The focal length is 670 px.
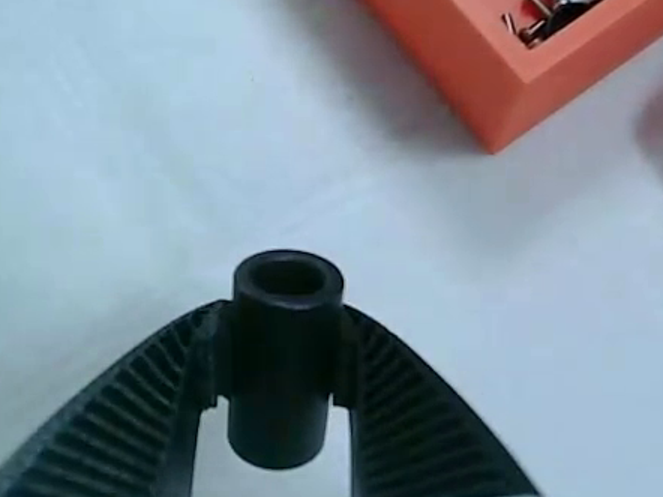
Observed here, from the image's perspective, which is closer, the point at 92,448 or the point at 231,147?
the point at 92,448

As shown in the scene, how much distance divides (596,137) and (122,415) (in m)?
0.149

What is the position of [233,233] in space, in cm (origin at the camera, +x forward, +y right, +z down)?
(19.6, -2.9, -0.4)

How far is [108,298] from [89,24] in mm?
89

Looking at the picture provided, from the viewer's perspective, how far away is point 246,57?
0.673 feet

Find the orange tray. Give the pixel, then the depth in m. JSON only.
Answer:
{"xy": [410, 15], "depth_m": 0.177}

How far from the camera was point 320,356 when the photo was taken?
12.4cm

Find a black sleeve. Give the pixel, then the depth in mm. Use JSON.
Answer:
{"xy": [285, 391], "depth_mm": 125}

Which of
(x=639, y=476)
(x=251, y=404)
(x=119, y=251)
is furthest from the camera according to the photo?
(x=119, y=251)

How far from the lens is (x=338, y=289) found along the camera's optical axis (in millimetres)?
125

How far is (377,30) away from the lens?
0.202 metres

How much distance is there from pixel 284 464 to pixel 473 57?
10.0cm

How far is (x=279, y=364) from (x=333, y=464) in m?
0.070

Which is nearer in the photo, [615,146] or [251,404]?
[251,404]

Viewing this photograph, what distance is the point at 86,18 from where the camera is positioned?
213 millimetres

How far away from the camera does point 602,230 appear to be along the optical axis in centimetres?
18.5

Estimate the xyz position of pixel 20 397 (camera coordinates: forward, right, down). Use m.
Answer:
(0.194, -0.090, 0.043)

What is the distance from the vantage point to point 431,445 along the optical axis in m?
0.096

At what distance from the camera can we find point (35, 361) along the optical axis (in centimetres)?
19.5
